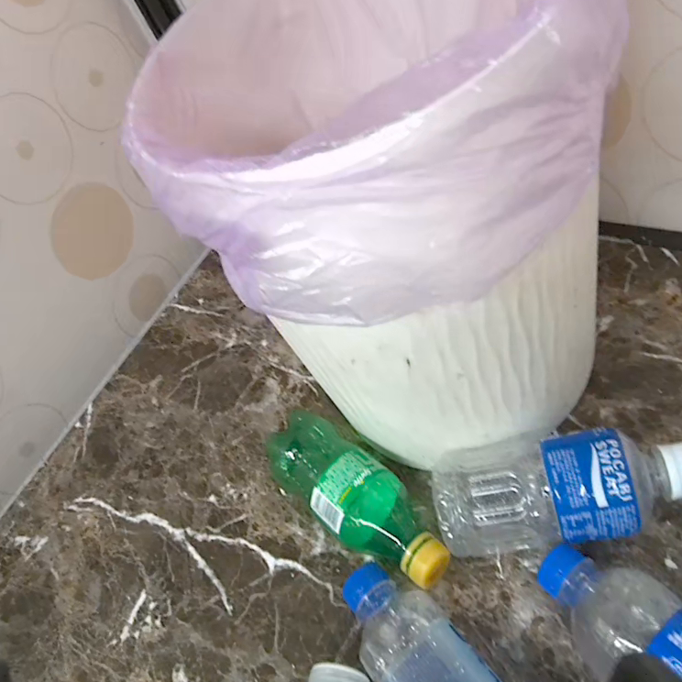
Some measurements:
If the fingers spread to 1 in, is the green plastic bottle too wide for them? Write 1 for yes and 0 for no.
1
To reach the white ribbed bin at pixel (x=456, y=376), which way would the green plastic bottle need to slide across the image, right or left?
right
